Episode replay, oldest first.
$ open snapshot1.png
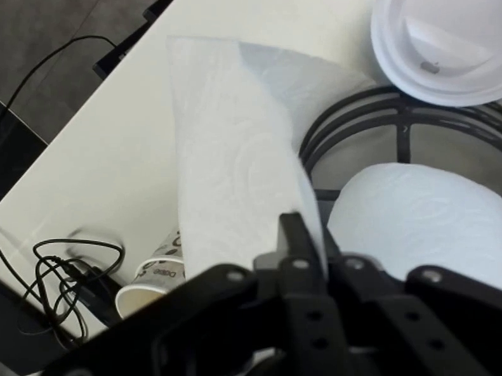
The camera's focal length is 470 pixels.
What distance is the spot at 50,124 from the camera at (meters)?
1.859
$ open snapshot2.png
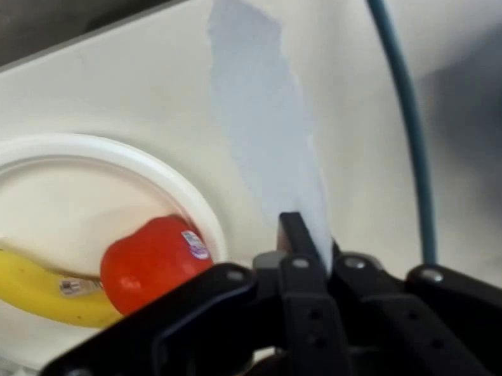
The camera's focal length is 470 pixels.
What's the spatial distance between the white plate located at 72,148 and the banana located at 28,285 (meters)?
0.113
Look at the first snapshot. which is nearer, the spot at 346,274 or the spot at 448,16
spot at 346,274
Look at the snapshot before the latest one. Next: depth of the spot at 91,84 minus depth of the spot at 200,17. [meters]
1.324
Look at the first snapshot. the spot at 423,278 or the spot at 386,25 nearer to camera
spot at 423,278
